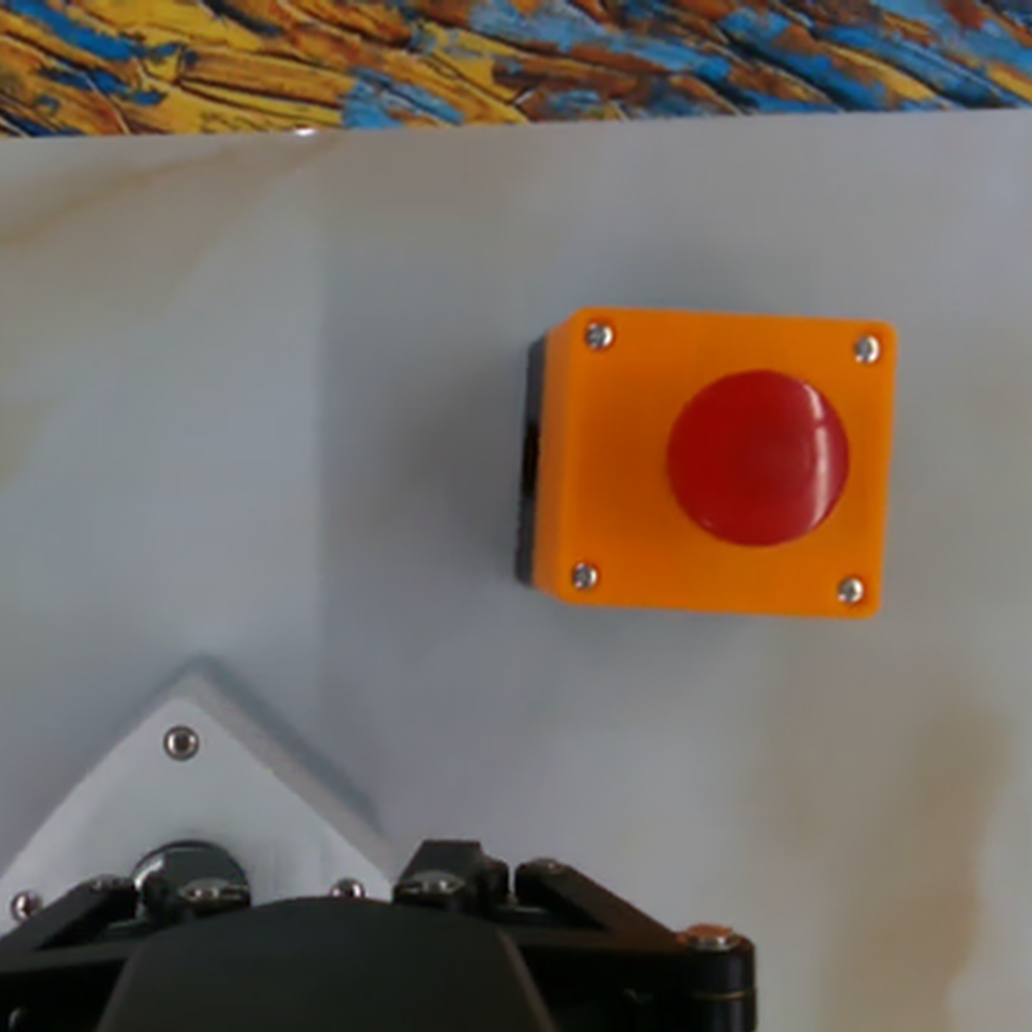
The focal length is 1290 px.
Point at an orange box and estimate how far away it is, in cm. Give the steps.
Location: (628, 544)
Opposite edges: (698, 611), (714, 315)
Apparent size = √((714 - 698)² + (611 - 315)²) = 296 px
Real size ≈ 7.1 cm
Depth = focal length · real size / apparent size = 1290 · 7.1 / 296 = 30.9 cm
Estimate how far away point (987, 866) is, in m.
0.38
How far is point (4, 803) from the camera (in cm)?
37.6
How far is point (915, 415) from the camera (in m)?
0.38
